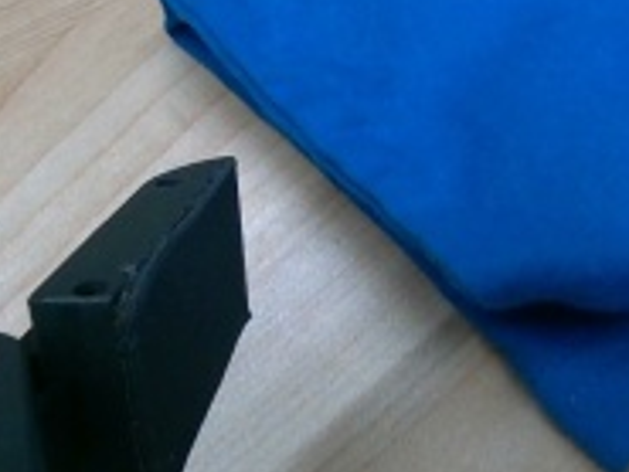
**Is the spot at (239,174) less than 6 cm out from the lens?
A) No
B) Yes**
A) No

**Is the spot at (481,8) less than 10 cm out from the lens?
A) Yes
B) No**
B) No

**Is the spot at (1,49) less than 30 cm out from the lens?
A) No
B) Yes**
B) Yes

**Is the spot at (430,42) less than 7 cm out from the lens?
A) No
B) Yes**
A) No

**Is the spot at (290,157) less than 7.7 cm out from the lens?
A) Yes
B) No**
B) No

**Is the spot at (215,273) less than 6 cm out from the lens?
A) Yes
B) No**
B) No

